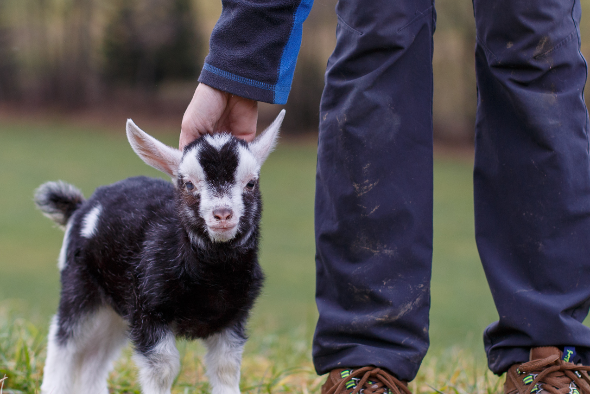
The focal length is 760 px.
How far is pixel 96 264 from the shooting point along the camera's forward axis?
2504mm

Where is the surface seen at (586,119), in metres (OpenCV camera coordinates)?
(0.89, -0.24, 2.40)

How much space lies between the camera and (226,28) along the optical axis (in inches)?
87.6

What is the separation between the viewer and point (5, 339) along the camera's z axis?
3.03 metres

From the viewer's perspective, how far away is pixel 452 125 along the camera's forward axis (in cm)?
1896

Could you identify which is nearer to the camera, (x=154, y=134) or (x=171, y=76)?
(x=154, y=134)

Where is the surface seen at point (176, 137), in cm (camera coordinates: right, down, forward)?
(-236, -119, 1507)

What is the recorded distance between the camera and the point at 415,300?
7.39 ft

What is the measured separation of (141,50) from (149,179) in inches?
727

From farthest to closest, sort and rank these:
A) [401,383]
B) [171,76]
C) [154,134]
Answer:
[171,76], [154,134], [401,383]

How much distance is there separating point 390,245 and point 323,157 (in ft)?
1.14

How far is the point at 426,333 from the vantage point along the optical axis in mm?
2294

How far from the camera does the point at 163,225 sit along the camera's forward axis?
2.40 m

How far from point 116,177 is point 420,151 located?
12.5 m

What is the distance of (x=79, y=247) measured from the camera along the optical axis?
8.38 ft

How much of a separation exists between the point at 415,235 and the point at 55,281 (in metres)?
7.41

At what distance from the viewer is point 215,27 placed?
2.33 m

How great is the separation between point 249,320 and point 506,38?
3.86 feet

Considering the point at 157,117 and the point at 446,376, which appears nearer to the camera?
the point at 446,376

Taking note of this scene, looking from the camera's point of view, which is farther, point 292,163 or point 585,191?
point 292,163

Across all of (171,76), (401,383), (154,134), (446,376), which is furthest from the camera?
(171,76)

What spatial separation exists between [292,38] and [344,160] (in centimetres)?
39

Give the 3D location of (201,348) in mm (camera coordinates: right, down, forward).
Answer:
(-495, 801, 3990)
